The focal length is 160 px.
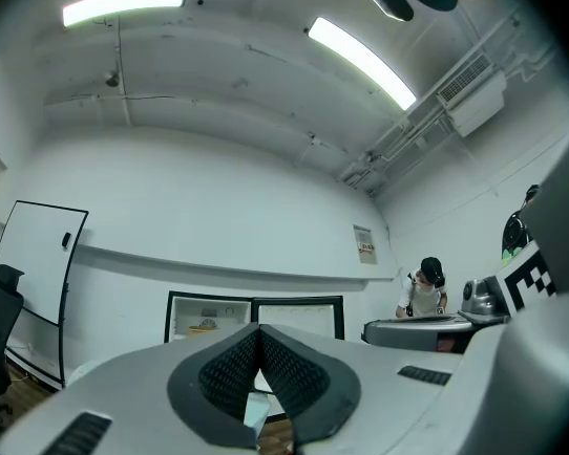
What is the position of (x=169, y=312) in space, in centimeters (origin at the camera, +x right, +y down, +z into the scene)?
(-49.6, 37.0, 52.4)

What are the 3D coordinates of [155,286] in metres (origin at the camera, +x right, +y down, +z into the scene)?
(-1.019, 0.462, 0.967)

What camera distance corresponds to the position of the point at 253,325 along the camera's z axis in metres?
0.100

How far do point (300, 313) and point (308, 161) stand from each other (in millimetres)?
2128

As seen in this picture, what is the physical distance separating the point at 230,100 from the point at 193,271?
1.882 m

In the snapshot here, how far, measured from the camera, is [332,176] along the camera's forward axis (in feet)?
8.113

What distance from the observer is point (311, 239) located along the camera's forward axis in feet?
5.586

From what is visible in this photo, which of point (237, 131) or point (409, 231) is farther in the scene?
point (409, 231)

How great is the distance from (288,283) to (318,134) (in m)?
1.828

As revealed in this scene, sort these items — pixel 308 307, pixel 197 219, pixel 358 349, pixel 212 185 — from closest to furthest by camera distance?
pixel 358 349
pixel 308 307
pixel 197 219
pixel 212 185

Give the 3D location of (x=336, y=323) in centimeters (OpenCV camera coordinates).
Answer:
(21.9, 38.3, 56.7)

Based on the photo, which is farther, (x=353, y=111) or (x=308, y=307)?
(x=353, y=111)

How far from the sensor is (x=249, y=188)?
1.625m

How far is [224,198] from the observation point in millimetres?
1435

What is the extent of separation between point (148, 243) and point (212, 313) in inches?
30.19

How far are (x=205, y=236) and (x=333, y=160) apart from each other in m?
2.025

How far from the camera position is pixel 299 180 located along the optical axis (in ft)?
6.725

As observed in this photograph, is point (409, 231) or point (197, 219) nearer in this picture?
point (197, 219)

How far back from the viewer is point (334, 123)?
1.873 m

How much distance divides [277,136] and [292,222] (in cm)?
112.1

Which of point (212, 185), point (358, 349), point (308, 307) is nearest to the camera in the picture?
point (358, 349)

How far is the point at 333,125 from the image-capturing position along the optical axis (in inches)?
74.90

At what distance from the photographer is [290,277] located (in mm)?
1538
